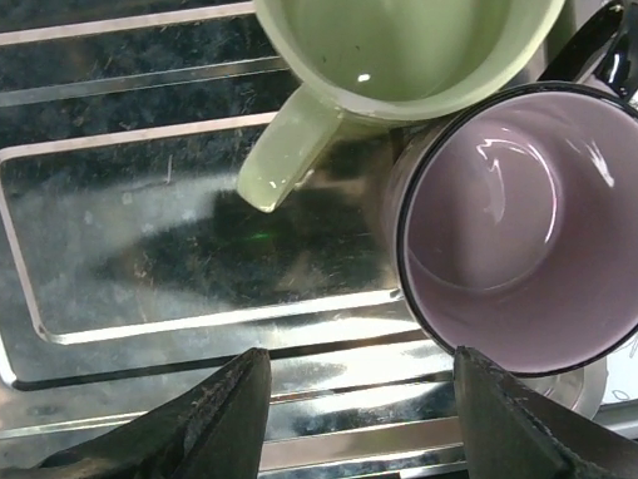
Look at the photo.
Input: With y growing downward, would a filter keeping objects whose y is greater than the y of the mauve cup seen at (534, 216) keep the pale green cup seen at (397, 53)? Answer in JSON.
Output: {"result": "no"}
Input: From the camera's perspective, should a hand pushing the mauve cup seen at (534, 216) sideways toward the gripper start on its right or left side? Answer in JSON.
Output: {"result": "right"}
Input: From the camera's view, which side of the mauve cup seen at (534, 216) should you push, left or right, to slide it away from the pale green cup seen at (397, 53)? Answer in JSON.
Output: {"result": "left"}
